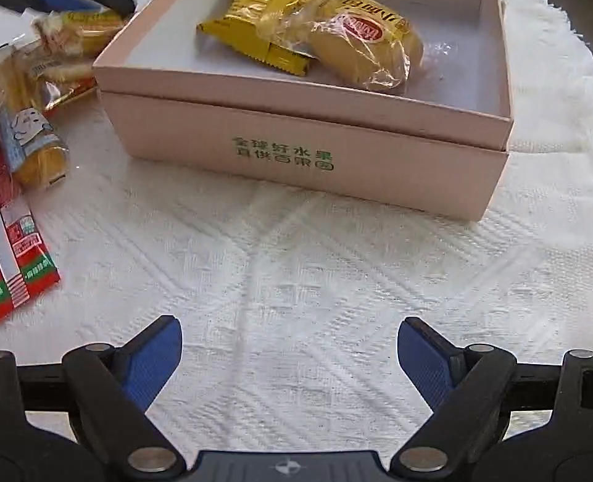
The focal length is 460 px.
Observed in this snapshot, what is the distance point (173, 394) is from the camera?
191mm

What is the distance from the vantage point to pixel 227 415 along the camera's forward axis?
7.26 inches

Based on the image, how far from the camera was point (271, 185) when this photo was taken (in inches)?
9.47

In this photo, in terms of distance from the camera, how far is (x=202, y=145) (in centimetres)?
22.9

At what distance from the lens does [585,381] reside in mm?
77

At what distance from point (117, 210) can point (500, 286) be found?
8.05 inches

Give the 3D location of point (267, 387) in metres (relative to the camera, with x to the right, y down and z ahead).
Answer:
(-0.012, 0.063, 0.190)

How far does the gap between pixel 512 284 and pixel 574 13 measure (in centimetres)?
205.0

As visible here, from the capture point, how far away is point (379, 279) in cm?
21.0

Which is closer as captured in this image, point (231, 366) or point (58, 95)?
point (231, 366)

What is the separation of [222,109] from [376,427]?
0.154 m

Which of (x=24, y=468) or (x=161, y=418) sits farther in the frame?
(x=161, y=418)

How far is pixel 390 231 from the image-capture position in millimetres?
222

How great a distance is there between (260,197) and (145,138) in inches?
2.83

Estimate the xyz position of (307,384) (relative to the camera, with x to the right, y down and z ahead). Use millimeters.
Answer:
(5, 61, 189)

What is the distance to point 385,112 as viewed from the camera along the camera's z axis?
0.584 feet

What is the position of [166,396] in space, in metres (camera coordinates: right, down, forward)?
(-0.057, 0.069, 0.190)

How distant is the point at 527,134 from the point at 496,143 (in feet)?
0.310

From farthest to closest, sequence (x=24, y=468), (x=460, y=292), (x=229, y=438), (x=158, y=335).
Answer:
(x=460, y=292) > (x=229, y=438) > (x=158, y=335) > (x=24, y=468)

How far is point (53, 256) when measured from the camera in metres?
0.232

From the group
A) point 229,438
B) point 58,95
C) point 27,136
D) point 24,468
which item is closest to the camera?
point 24,468

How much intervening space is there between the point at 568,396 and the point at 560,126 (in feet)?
0.769

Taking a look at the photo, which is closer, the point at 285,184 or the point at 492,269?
the point at 492,269
